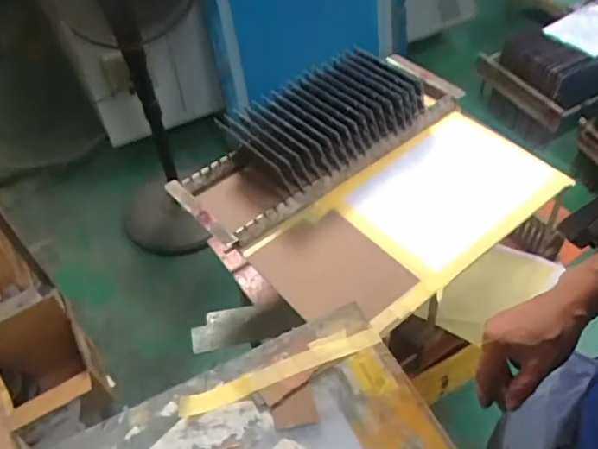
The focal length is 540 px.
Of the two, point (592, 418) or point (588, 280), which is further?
point (588, 280)

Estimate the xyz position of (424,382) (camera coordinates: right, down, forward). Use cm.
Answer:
(26.8, 33.6, 115.7)

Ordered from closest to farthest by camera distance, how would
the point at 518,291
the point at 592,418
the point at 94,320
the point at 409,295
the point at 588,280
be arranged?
the point at 592,418 < the point at 588,280 < the point at 409,295 < the point at 518,291 < the point at 94,320

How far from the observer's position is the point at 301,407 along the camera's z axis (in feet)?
1.818

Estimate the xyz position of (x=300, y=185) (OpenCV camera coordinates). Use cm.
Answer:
(0.2, -6.5, 89.9)

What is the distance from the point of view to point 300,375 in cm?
57.1

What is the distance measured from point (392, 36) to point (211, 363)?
1589 millimetres

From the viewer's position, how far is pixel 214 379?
0.574m

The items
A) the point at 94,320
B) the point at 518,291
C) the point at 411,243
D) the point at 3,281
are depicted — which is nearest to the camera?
the point at 411,243

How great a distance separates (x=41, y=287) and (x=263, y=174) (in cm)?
91.7

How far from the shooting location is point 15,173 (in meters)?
2.252

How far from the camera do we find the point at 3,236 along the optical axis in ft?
4.475

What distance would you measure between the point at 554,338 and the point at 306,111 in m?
0.492

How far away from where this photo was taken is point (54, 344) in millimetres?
1234

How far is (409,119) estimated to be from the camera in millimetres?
984

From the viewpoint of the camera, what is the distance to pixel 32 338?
47.41 inches

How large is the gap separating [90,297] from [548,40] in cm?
197.4

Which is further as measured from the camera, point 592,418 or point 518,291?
point 518,291

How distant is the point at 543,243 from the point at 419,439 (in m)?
0.625

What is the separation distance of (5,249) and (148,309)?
48.4 cm

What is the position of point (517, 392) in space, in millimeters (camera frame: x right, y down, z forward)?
(214, 165, 533)

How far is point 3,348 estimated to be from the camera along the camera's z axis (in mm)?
1193

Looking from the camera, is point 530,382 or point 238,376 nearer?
point 530,382
